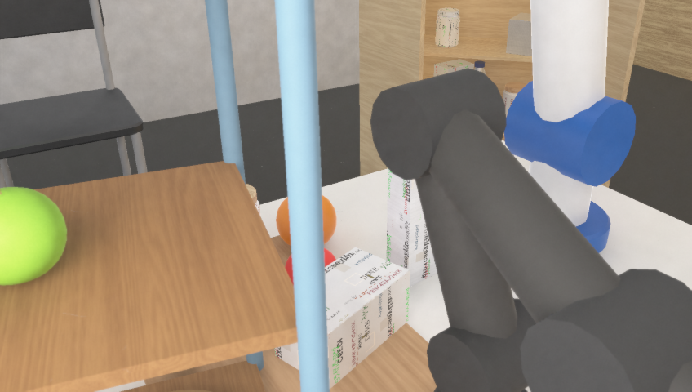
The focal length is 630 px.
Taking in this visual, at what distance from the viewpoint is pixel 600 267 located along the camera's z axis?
36.0cm

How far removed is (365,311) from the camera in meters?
0.63

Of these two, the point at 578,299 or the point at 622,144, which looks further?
the point at 622,144

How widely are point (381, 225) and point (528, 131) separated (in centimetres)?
24.4

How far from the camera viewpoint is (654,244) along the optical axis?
2.776 feet

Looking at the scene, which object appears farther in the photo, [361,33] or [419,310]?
[361,33]

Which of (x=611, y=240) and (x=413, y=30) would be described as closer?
(x=611, y=240)

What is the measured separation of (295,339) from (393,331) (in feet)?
1.17

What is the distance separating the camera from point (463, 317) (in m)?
0.50

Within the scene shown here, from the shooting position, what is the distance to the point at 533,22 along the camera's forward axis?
2.350ft

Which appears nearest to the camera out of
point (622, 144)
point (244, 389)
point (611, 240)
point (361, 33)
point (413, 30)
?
point (244, 389)

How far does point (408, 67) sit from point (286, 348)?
113.7cm

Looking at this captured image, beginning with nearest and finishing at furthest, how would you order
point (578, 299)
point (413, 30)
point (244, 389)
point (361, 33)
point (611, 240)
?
point (578, 299), point (244, 389), point (611, 240), point (413, 30), point (361, 33)

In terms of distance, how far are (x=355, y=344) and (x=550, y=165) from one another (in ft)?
1.14

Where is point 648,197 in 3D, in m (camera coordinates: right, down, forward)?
(1.132, 0.005, 2.371)

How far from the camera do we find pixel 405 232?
73.7cm

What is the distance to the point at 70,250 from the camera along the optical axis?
1.364 feet

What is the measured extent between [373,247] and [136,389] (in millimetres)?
360

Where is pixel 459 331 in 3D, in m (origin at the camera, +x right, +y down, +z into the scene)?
(0.089, 0.107, 0.497)

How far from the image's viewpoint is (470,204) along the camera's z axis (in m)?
0.42

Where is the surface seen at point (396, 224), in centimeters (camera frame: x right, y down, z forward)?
(5.9, 3.3, 74.8)

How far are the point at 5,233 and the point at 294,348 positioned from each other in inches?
13.31

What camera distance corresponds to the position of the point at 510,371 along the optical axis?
485 millimetres
